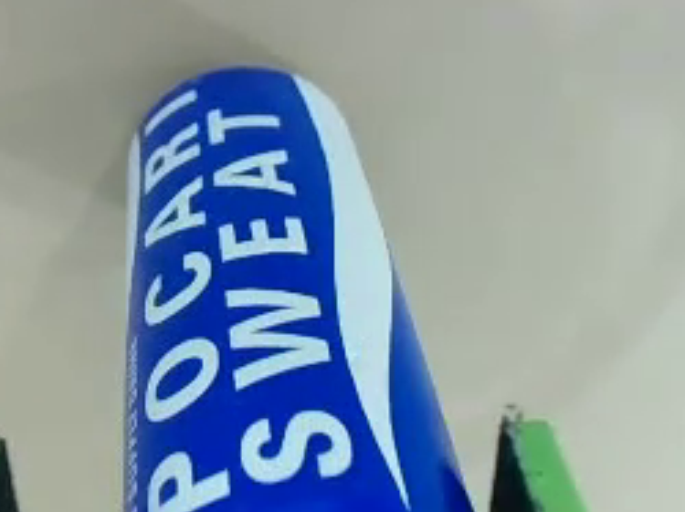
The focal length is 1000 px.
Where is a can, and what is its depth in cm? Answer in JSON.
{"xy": [267, 360], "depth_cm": 12.5}
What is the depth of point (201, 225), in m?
0.15
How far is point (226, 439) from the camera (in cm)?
11.7
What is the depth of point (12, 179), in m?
0.22
